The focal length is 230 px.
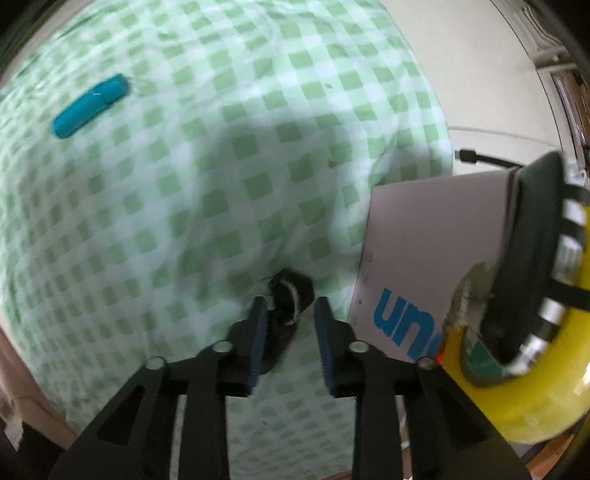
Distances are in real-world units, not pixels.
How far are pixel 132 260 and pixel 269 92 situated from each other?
5.91 inches

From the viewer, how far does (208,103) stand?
122 millimetres

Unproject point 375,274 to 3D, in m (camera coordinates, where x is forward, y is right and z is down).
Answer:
(0.127, 0.051, 0.016)

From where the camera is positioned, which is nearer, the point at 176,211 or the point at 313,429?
the point at 176,211

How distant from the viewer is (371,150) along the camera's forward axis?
0.138 metres

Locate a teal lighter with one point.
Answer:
[90,105]

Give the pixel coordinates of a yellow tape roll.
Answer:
(545, 387)

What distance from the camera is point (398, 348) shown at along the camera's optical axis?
9.4 cm

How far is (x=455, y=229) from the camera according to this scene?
0.068 m

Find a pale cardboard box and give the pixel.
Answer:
[424, 266]

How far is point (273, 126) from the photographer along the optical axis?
130 mm

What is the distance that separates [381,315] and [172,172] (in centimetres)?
15.5

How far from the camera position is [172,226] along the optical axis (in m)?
0.134

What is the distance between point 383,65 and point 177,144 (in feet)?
0.531

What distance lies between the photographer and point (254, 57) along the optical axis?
11.6 cm

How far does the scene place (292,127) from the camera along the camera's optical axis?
5.19 inches

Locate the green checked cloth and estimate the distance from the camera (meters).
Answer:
(184, 185), 0.131 meters

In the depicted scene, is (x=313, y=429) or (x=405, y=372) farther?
(x=313, y=429)

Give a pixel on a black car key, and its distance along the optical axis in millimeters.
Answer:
(285, 313), 140 millimeters

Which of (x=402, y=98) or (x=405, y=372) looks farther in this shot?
(x=402, y=98)

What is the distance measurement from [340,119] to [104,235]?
188mm

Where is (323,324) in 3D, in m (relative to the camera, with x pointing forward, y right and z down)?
(0.097, 0.015, 0.034)
